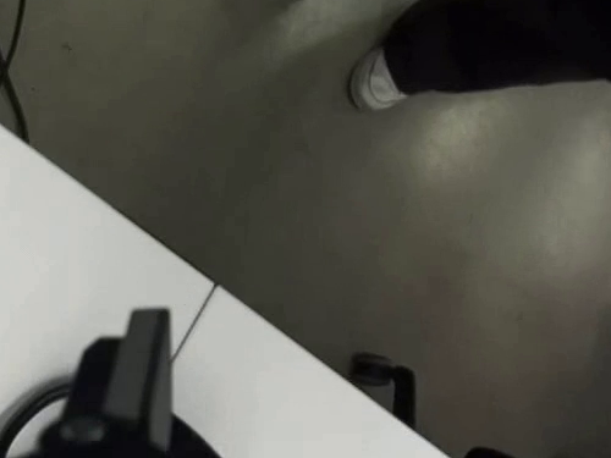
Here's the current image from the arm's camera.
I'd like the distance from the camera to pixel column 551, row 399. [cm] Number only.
185

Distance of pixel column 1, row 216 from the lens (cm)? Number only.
45

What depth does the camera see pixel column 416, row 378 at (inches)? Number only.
64

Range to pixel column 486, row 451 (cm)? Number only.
165

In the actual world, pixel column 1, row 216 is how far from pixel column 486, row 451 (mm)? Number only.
1357

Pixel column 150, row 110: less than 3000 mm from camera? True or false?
True

